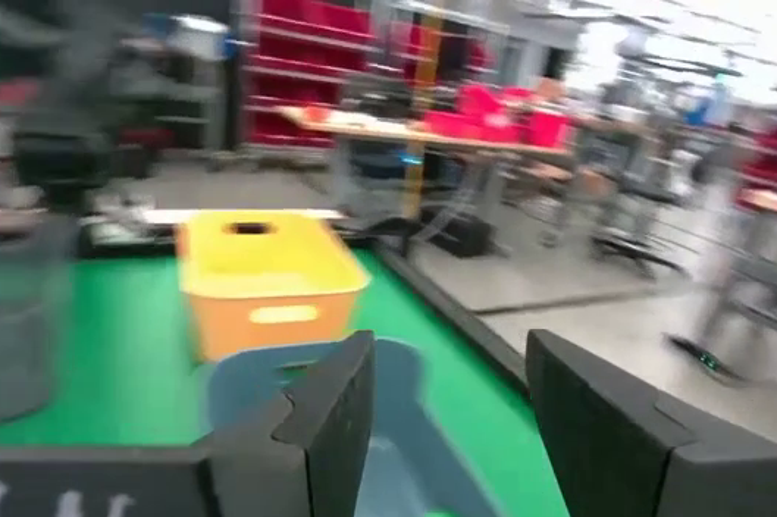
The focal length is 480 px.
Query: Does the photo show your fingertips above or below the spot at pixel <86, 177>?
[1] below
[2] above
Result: 1
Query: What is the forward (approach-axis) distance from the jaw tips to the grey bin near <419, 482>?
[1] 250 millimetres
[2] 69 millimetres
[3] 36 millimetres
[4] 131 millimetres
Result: 4
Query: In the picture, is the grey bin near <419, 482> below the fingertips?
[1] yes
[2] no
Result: 1
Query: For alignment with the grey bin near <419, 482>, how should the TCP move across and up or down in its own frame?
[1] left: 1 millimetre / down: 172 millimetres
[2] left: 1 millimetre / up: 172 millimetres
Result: 1
